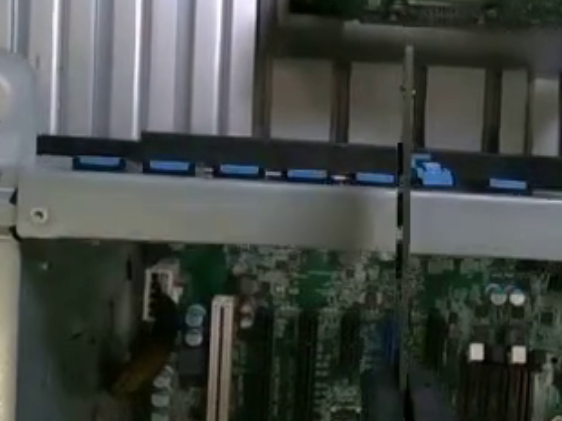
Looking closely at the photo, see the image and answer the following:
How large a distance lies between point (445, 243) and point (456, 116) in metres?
0.183

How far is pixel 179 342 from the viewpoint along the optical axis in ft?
1.155

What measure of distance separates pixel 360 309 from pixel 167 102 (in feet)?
0.464

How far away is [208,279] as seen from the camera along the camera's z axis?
0.352m

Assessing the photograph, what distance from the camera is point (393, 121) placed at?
362mm

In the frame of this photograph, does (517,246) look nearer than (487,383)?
Yes

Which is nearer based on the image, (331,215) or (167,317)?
(331,215)

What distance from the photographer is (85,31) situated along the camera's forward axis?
358mm

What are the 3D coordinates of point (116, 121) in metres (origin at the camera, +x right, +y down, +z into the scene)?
(-0.081, -0.044, 0.361)

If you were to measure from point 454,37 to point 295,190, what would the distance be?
0.201 m

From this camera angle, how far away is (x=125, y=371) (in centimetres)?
28.6

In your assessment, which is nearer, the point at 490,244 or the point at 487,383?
the point at 490,244

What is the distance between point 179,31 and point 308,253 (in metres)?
0.128

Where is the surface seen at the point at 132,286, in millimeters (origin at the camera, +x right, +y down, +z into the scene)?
(-69, 36, 345)

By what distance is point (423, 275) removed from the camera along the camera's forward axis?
350 millimetres

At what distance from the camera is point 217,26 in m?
0.358

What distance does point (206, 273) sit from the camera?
0.352 metres

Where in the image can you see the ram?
(407,167)
